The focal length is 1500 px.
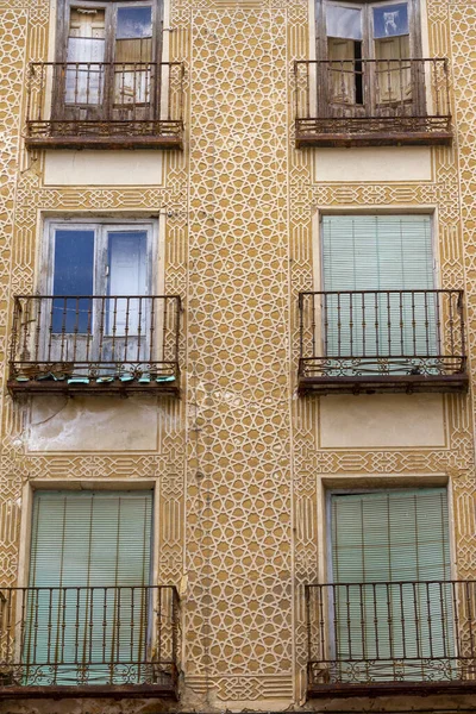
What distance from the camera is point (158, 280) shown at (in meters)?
17.2

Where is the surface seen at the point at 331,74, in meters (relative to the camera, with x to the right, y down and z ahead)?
(1.13, -3.43, 18.27)

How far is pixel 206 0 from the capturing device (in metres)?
18.6

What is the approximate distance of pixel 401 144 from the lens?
58.2ft

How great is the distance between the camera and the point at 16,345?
55.6 ft

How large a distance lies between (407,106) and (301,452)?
459 cm

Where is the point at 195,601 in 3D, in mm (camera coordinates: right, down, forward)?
(-445, 2578, 15852)

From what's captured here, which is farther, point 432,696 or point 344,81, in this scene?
point 344,81

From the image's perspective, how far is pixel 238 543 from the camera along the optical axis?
16.1 metres

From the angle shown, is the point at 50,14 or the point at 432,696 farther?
the point at 50,14

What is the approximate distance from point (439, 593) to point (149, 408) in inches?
147

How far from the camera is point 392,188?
17.6 meters

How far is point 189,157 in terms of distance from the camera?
1777 cm

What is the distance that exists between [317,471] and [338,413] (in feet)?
2.34

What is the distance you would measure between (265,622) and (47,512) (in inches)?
107

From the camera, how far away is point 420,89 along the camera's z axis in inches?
714

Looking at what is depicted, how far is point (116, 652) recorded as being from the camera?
15844mm

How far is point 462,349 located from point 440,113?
3024 mm

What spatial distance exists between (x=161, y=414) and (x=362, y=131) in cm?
424

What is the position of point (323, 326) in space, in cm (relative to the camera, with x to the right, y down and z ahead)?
(97, -35, 1712)

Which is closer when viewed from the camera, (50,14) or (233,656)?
(233,656)
